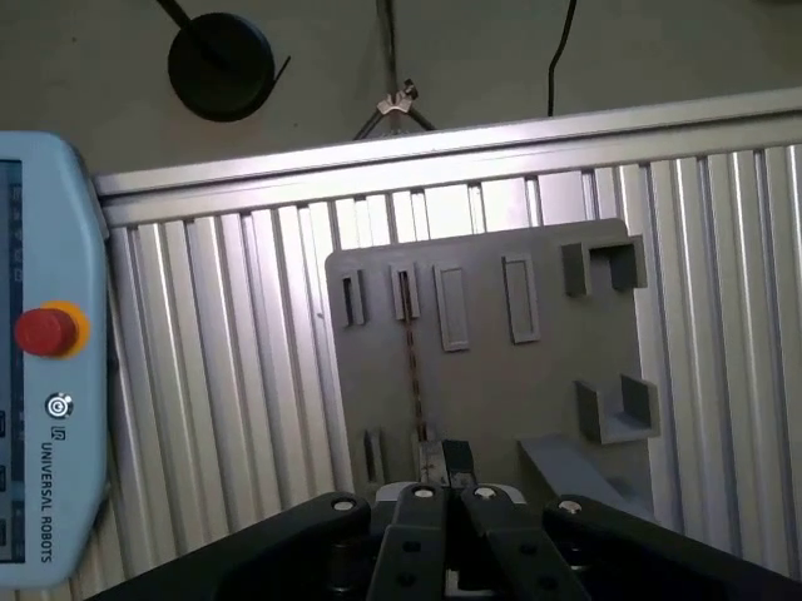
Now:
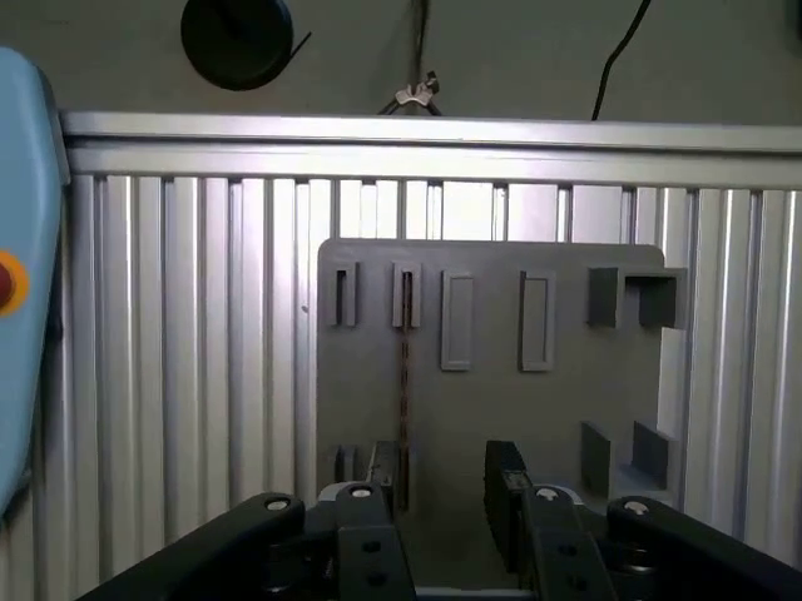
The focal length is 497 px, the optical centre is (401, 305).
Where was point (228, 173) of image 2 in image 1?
[239, 208]
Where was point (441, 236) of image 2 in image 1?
[429, 235]
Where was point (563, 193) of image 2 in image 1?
[530, 183]
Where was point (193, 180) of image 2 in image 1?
[210, 219]
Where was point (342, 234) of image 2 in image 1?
[343, 247]
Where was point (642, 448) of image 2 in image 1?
[629, 396]
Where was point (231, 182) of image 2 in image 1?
[242, 215]
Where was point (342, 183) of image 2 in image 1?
[337, 203]
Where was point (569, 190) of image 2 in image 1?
[535, 180]
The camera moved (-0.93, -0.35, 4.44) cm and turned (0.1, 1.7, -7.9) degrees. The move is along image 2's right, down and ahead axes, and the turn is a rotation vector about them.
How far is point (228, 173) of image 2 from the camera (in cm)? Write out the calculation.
Match in image 1: (239, 208)
Lens distortion: small
Corrected for the turn = (239, 208) rotated by (-0.1, -1.7, 7.9) degrees = (238, 185)
Shift in y = 185 - 173 = 12 px
Pixels from centre = 185 - 305 = -120 px
Depth = (focal length * move down - pixels from centre * move ahead) / shift = (497 * (-0.35) - (-120) * 4.44) / 12 = (-173.95 - (-532.8)) / 12 = 358.85 / 12 = 29.9 cm
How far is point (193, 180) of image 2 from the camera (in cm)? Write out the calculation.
Match in image 1: (210, 219)
Lens distortion: small
Corrected for the turn = (210, 219) rotated by (-0.1, -1.7, 7.9) degrees = (207, 192)
Shift in x = 207 - 193 = 14 px
Pixels from centre = 207 - 401 = -194 px
Depth = (focal length * move right - pixels from centre * move ahead) / shift = (497 * (-0.93) - (-194) * 4.44) / 14 = (-462.21 - (-861.36)) / 14 = 399.15 / 14 = 28.5 cm
